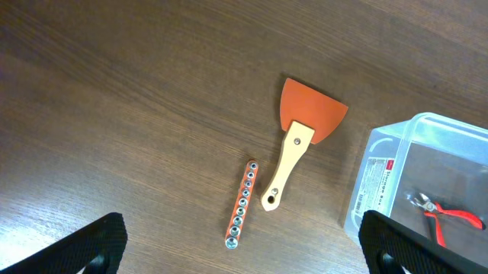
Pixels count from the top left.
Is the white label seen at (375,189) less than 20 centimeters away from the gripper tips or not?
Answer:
nope
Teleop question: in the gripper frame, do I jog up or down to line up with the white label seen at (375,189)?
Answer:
down
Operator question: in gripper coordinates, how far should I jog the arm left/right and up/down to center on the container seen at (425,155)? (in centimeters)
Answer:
right by 27.6 centimeters; down by 11.7 centimeters
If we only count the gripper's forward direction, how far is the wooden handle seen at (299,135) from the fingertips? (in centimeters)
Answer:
roughly 24.2 centimeters
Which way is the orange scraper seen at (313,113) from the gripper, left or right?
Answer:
right
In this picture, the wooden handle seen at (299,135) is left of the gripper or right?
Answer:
right
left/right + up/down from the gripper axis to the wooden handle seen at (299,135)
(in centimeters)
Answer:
right by 7.6 centimeters; down by 7.8 centimeters
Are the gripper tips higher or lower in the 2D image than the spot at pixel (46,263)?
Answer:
higher
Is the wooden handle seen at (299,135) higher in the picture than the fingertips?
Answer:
yep
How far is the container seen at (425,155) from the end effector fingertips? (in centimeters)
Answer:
roughly 39.3 centimeters
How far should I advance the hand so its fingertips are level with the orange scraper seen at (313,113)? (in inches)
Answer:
roughly 10.2 inches
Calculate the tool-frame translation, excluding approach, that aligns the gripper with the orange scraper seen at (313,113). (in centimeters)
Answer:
right by 9.7 centimeters; down by 5.2 centimeters
